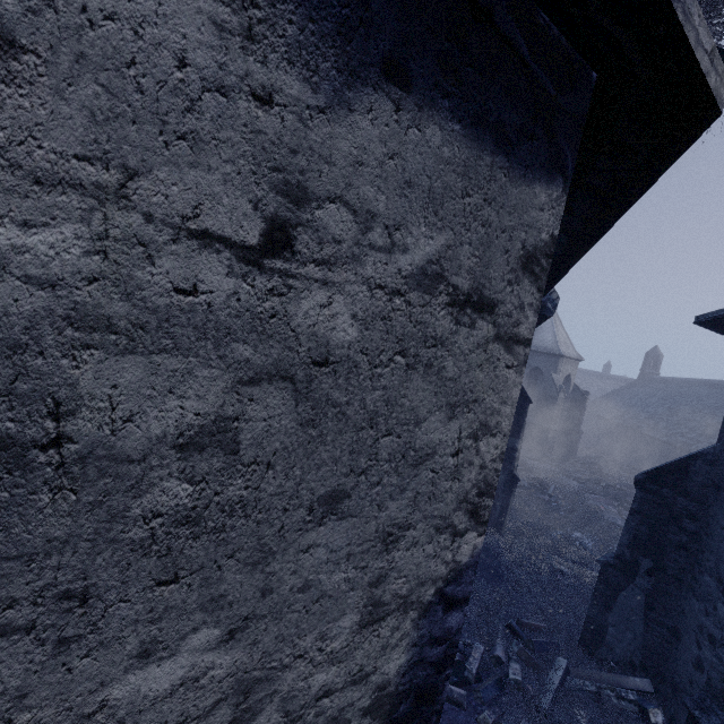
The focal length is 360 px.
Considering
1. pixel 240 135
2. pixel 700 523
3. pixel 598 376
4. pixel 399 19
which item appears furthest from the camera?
pixel 598 376

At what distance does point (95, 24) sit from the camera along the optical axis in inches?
40.1

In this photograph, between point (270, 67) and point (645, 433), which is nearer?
point (270, 67)

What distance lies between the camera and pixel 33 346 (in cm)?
106

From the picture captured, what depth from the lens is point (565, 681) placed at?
255 inches

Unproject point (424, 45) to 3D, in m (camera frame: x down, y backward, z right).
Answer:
(-1.36, -1.55, 0.27)

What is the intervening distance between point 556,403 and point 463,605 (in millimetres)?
26753

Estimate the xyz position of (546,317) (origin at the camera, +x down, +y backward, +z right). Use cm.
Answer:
(-97, -782, 400)

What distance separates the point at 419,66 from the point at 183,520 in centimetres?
209

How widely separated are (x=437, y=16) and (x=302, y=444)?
1.93 m

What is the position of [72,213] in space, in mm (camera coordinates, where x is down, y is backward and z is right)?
(-435, -1058, -844)

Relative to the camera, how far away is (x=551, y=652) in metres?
6.98

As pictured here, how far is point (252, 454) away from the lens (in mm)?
1451

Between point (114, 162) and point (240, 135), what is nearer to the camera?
point (114, 162)

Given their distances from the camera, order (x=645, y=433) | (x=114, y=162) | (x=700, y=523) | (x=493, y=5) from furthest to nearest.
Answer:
(x=645, y=433) > (x=700, y=523) > (x=493, y=5) > (x=114, y=162)

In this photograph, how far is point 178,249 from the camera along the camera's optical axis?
1.21 metres

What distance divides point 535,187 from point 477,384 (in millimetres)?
1162

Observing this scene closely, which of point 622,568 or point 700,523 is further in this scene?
point 622,568

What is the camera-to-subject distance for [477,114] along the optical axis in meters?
1.76

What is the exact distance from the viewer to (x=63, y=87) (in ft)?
3.30

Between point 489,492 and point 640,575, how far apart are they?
7.15m

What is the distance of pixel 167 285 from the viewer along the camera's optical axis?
121 centimetres

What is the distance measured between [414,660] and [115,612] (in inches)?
68.0
